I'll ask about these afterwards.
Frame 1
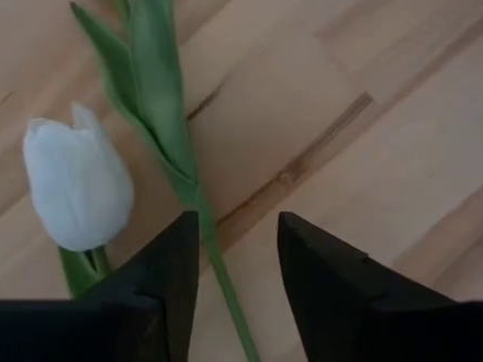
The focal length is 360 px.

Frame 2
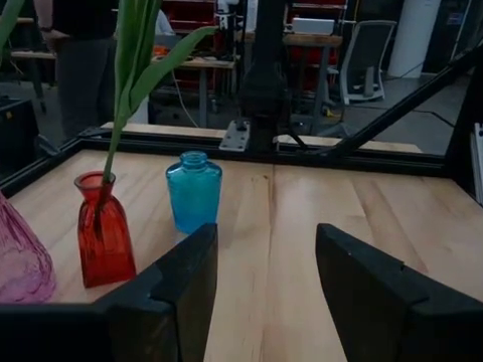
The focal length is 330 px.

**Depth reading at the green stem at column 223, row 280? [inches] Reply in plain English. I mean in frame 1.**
The green stem at column 223, row 280 appears at a camera distance of 5.3 in.

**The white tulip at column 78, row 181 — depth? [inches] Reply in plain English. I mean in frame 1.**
The white tulip at column 78, row 181 lies at roughly 4.6 in from the camera.

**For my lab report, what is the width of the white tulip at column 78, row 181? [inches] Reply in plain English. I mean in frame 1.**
The real width of the white tulip at column 78, row 181 is roughly 1.3 in.

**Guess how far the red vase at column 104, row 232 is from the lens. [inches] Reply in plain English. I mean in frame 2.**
The camera's distance to the red vase at column 104, row 232 comes out to 12.5 in.

